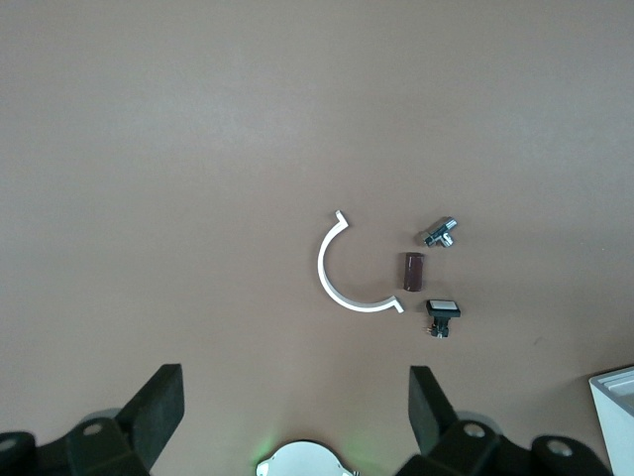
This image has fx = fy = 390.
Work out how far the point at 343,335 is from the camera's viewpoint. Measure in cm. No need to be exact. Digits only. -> 69
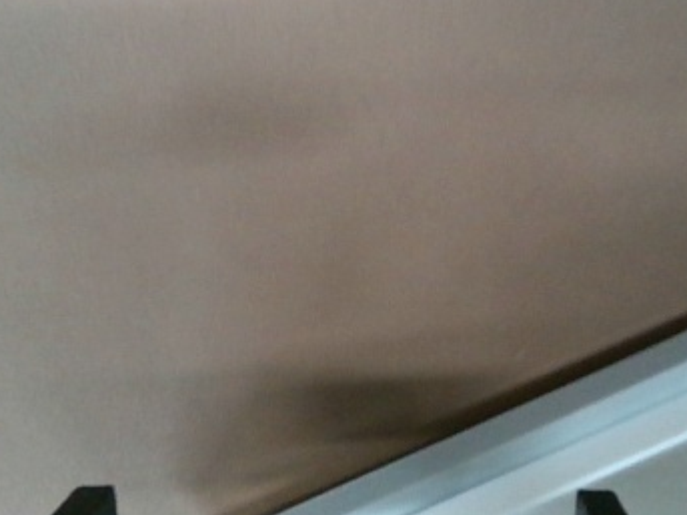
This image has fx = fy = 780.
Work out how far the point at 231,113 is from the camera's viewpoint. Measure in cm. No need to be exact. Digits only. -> 16
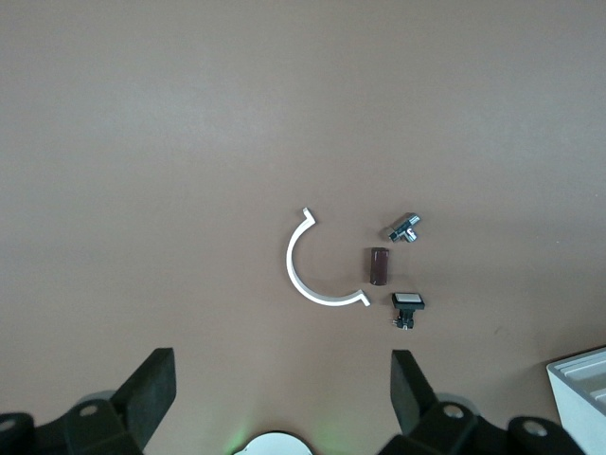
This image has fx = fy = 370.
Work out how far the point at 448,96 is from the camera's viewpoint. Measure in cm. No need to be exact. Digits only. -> 59
